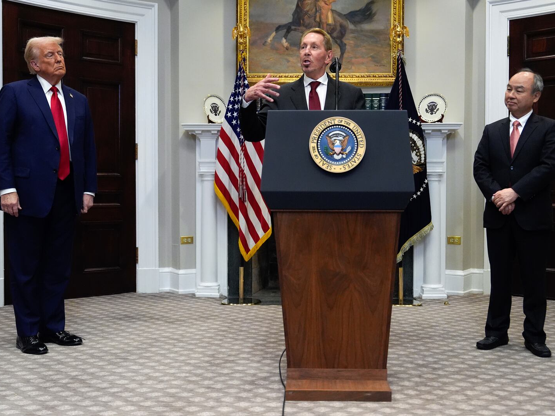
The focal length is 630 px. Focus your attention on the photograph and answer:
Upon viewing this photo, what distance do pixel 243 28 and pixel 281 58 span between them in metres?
0.47

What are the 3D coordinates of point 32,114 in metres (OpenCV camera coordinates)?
(-1.50, -0.57, 3.87)

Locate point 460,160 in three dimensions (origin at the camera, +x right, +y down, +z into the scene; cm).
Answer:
(179, -46, 611)

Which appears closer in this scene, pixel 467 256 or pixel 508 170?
pixel 508 170

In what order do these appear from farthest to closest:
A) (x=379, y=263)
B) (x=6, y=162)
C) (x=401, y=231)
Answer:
(x=401, y=231) → (x=6, y=162) → (x=379, y=263)

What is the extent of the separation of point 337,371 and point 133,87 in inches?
168

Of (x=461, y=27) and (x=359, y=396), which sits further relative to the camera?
(x=461, y=27)

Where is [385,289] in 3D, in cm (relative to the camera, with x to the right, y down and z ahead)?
(47, 36, 274)

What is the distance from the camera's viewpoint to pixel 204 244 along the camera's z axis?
599 centimetres

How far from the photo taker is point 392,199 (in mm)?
2611

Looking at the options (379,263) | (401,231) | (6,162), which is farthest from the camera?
(401,231)

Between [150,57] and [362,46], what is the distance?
210cm

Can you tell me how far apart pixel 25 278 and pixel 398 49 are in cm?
396

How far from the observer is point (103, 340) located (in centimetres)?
415

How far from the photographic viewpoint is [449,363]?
3.51 m

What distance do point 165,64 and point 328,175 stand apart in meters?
4.15

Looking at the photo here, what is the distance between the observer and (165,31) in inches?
249

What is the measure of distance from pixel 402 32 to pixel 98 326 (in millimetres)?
3862

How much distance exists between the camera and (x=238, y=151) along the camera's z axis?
567cm

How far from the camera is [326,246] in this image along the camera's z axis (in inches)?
107

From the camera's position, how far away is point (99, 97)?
19.8 ft

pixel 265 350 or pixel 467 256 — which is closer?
pixel 265 350
